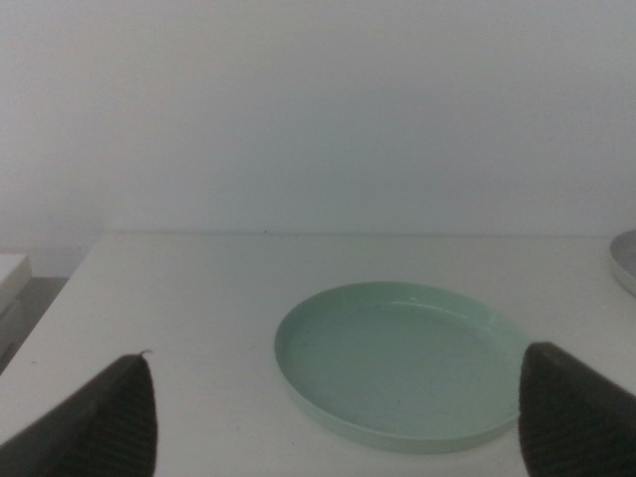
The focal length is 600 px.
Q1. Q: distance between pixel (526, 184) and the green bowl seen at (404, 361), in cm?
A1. 28.5

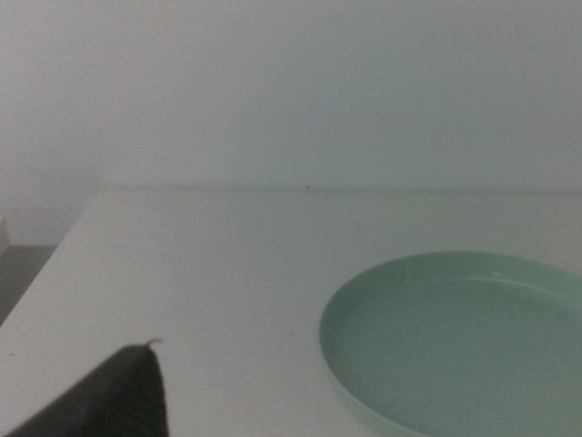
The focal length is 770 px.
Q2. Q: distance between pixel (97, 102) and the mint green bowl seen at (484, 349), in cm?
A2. 36.9

